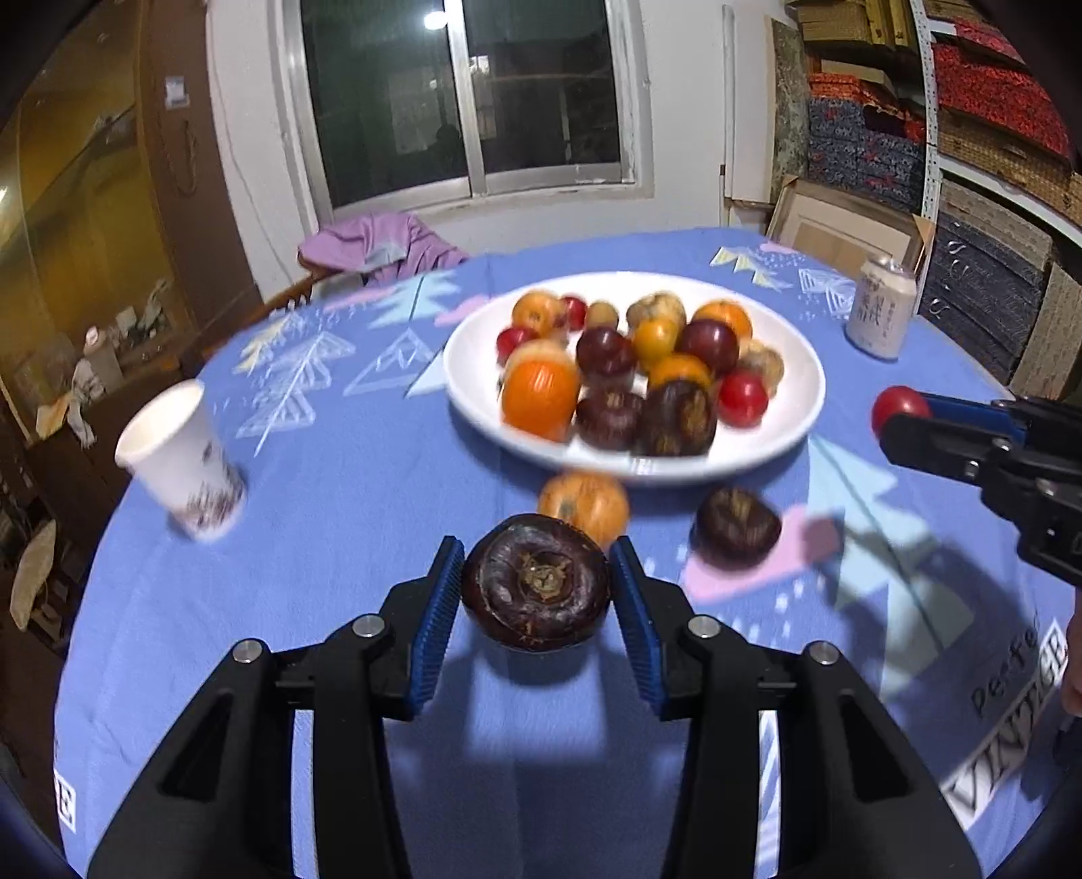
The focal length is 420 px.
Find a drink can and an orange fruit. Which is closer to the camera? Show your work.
Drink can: at (879, 308), depth ≈ 26.4 cm
Orange fruit: at (584, 506), depth ≈ 16.9 cm
Comparison: 16.9 < 26.4
Closer to the camera: orange fruit
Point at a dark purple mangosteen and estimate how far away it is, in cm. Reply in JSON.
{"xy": [537, 581], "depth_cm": 10.9}
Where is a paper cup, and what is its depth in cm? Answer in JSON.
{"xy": [182, 466], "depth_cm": 17.2}
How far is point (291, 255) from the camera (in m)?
1.09
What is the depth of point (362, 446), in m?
0.26
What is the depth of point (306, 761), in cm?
11.5
